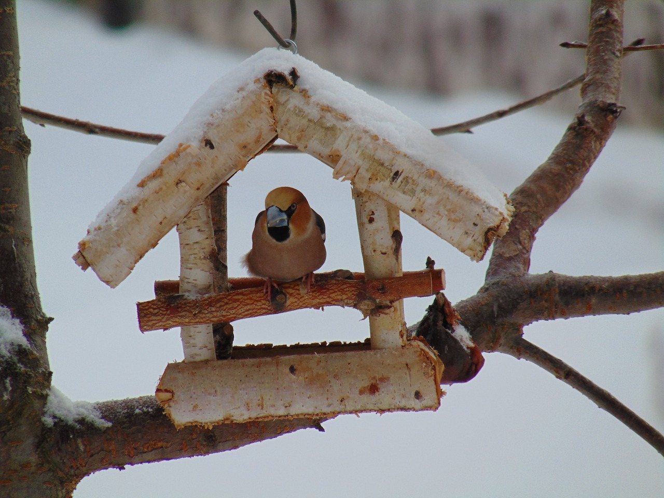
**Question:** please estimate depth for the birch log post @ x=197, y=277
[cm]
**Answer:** ~110.9 centimeters

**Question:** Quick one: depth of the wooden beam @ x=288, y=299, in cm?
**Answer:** ~109.2 centimeters

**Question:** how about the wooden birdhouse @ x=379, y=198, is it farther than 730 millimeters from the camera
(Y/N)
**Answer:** Y

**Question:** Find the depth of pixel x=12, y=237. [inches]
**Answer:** ~48.5 inches

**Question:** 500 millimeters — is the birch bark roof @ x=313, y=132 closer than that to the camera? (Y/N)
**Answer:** N

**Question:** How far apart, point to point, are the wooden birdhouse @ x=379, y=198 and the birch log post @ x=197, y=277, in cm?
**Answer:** ~24.5 centimeters

